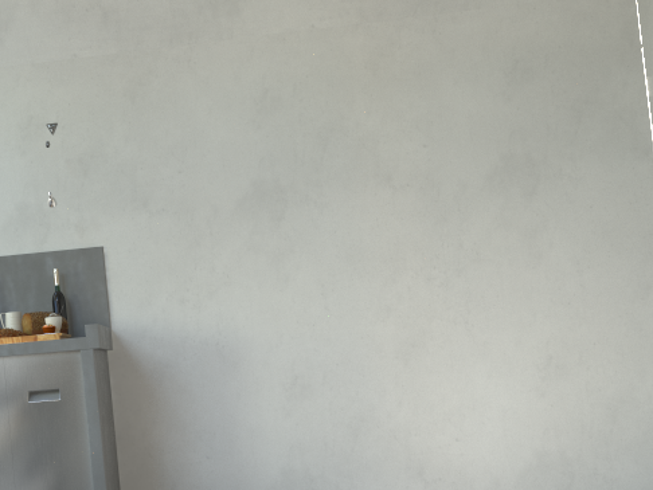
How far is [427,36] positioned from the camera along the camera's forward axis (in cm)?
553

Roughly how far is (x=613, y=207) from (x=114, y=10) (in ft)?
7.60

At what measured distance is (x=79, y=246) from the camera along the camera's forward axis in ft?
17.4

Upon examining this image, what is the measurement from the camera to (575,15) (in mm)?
5590

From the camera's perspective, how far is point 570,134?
5.53 meters

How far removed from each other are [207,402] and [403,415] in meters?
0.85

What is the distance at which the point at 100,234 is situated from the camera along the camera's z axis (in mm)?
5317

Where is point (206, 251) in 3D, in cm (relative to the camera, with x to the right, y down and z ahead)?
(-54, 3, 535)

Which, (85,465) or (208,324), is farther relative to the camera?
(208,324)

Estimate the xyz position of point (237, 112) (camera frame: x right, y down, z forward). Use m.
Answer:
(-0.40, -0.60, 5.43)

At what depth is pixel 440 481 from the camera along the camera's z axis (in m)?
5.33

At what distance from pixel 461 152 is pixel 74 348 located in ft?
6.40

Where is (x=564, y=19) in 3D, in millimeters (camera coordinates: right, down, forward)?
(1006, -973, 5585)

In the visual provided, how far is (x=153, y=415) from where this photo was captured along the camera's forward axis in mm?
5256

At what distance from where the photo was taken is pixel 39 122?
5.35m

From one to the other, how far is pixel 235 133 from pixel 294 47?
1.54 feet

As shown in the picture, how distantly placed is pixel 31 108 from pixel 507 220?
2.17 m

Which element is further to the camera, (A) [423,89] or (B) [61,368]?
(A) [423,89]

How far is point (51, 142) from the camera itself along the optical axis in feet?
17.5

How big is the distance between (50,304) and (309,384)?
3.99 ft
